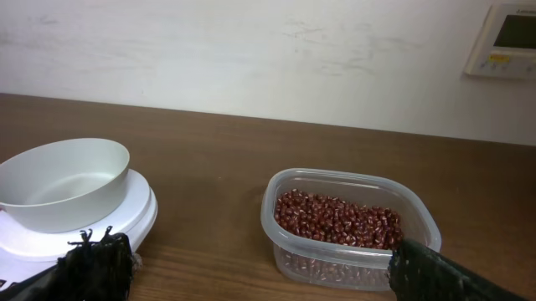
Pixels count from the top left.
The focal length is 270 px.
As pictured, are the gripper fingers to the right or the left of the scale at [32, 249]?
Right.
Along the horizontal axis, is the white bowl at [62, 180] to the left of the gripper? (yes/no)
Yes.
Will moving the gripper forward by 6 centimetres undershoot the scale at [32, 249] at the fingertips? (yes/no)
Yes.
